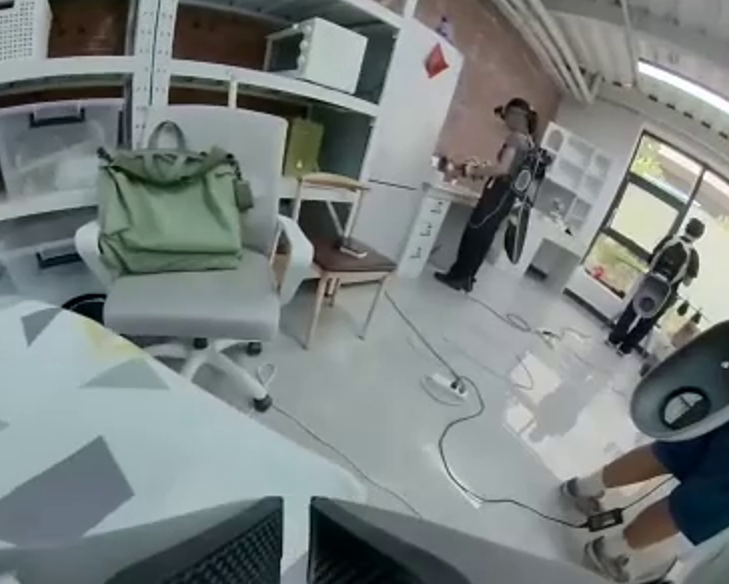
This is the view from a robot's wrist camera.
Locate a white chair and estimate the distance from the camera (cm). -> x=193, y=309, 66.5 centimeters
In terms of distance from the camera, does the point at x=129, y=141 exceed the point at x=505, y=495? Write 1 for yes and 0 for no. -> 0
